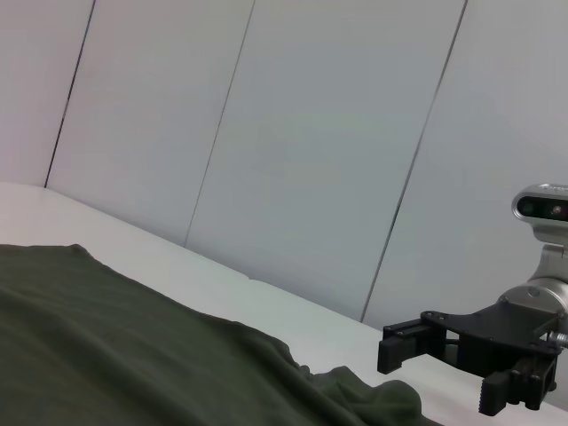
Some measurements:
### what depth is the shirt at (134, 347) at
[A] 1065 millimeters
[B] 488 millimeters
B

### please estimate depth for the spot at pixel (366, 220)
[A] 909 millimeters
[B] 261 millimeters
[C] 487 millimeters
A

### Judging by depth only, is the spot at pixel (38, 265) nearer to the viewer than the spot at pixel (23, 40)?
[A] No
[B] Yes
B

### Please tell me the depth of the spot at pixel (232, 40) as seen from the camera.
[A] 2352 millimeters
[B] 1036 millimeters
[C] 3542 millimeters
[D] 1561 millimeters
B

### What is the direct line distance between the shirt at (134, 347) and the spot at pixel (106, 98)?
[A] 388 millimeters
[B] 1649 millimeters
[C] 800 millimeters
C

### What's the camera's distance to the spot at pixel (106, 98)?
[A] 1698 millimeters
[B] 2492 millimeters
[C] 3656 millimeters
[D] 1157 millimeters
D

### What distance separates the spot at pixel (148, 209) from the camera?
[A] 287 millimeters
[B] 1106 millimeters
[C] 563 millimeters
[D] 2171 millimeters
B

